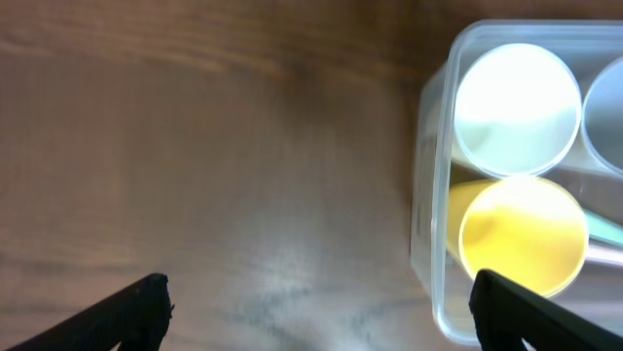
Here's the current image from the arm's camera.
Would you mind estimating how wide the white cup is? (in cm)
7.3
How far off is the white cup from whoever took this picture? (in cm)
19.0
